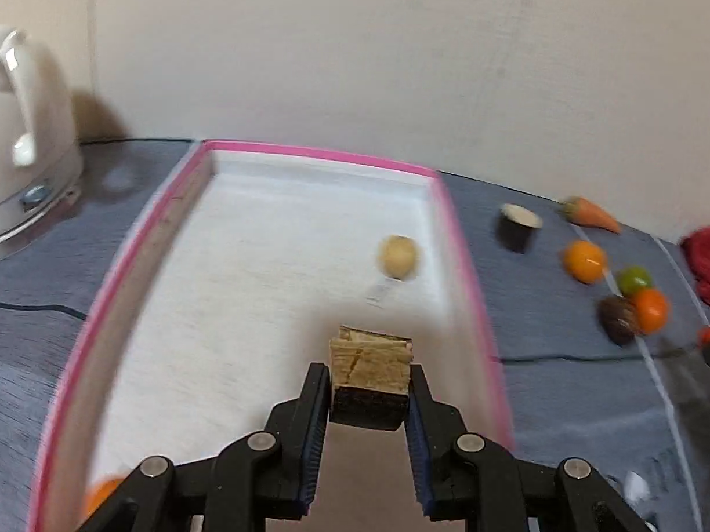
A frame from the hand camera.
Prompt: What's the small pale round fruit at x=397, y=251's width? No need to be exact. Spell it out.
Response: one inch

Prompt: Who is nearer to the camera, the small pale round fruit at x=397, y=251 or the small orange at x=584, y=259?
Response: the small pale round fruit

